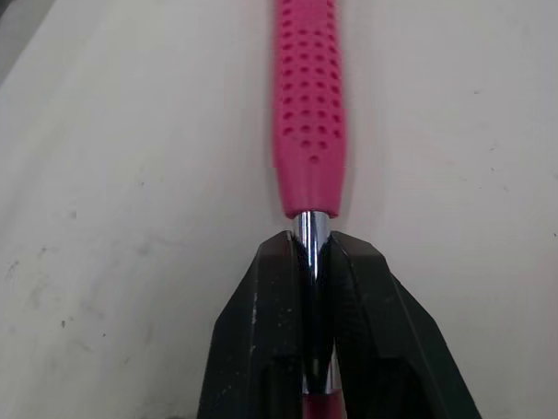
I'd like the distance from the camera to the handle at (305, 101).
about 10.2 centimeters
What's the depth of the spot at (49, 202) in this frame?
about 10.8 centimeters
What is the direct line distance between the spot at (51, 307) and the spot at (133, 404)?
about 3.5 centimeters
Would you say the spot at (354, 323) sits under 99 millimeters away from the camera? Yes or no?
yes
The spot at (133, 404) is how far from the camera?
about 9.1 centimeters
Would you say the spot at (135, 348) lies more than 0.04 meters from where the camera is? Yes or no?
yes
